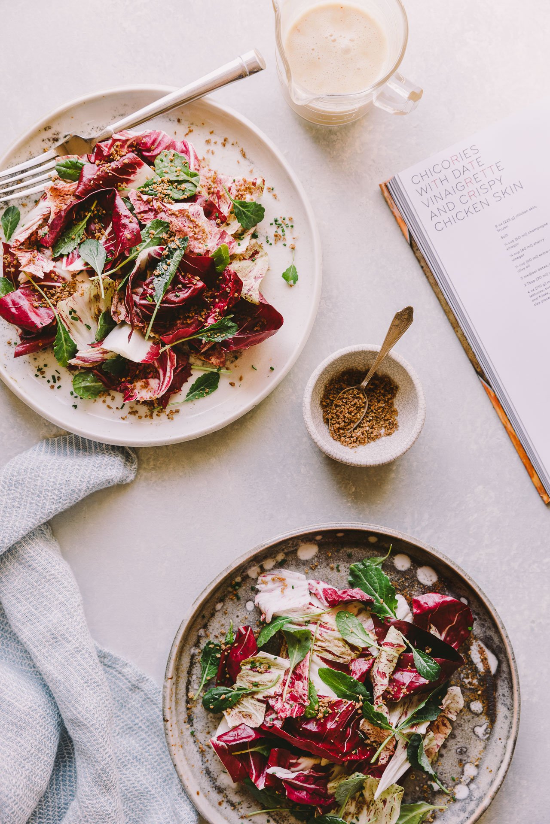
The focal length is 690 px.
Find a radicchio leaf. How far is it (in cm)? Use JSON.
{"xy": [325, 732], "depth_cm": 47.7}
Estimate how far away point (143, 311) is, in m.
0.488
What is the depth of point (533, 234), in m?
0.546
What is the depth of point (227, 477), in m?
0.550
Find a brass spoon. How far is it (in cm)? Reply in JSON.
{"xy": [381, 356], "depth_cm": 49.4}
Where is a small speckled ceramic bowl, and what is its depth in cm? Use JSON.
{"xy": [402, 404], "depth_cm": 52.4}
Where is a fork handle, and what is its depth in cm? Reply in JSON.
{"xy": [189, 92], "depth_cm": 50.1}
